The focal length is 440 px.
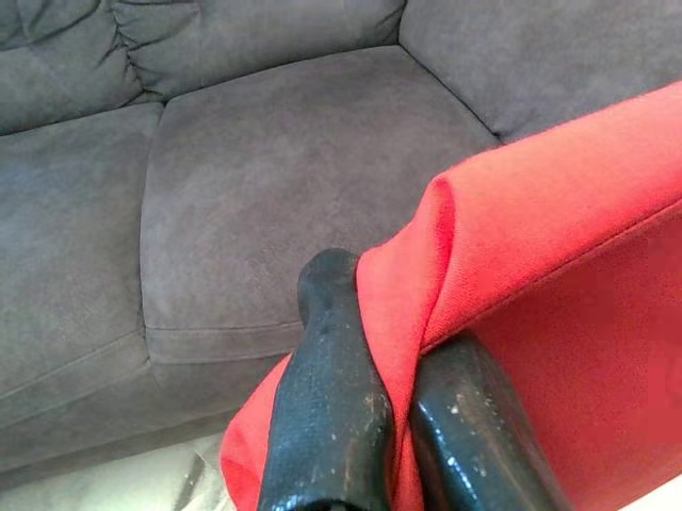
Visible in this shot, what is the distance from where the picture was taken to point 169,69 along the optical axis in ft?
2.45

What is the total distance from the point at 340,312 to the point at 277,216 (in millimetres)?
430

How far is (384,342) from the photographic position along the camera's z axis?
6.0 centimetres

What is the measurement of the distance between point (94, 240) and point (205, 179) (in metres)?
0.15

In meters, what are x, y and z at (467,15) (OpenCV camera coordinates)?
(0.175, -0.340, 0.608)

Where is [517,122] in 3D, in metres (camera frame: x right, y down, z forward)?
(0.203, -0.154, 0.504)

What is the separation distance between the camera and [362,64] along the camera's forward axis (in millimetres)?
695

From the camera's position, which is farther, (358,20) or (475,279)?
(358,20)

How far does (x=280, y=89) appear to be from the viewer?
665 millimetres

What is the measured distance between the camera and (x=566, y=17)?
19.66 inches

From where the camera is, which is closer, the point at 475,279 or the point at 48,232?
the point at 475,279

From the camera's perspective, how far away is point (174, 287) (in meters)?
0.47

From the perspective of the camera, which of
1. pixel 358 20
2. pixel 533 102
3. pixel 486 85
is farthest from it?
pixel 358 20

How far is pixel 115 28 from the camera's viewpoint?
2.354 ft

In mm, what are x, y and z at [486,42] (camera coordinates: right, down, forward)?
(188, -280, 565)

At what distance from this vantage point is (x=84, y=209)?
54.5 centimetres

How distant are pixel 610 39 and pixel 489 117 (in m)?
0.14

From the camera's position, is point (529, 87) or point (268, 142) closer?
point (529, 87)

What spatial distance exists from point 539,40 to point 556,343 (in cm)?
52.7

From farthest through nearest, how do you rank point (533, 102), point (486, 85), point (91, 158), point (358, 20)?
point (358, 20)
point (91, 158)
point (486, 85)
point (533, 102)

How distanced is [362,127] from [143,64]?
450 millimetres

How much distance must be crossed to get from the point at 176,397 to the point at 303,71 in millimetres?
523

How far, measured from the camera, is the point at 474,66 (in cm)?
57.2
